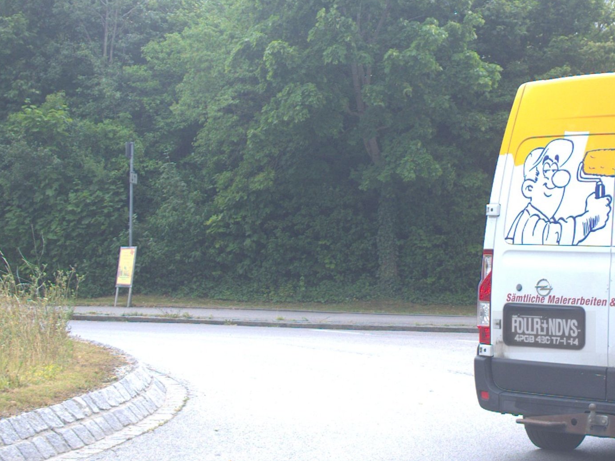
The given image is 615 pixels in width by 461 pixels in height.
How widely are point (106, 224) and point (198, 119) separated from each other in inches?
133

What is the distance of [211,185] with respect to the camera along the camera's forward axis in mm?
33622

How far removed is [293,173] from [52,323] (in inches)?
746

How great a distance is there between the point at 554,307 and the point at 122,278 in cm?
2465

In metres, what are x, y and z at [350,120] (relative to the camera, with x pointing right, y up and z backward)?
(0.83, 2.13, -29.76)

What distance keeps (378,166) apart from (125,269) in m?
5.93

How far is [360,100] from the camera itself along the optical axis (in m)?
29.8

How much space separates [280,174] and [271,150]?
60 centimetres

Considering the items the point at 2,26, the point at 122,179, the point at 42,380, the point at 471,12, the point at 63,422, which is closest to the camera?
the point at 63,422

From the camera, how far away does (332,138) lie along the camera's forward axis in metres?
30.1

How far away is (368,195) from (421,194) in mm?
1098

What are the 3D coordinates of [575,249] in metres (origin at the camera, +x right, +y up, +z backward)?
(1.59, -0.11, -9.05)

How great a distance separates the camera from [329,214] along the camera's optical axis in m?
32.1

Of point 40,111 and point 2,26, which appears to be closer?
point 40,111

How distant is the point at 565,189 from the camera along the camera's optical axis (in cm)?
917

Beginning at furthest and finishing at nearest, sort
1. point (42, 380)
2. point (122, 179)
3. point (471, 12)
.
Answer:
1. point (122, 179)
2. point (471, 12)
3. point (42, 380)

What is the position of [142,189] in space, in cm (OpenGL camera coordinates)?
(-366, 90, -3396)

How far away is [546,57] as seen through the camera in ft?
113

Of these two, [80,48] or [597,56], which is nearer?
[597,56]

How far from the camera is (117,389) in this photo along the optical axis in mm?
11311

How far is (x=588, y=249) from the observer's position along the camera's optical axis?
9.03m

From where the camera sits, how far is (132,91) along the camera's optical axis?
34.5 meters

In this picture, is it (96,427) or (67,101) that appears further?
(67,101)
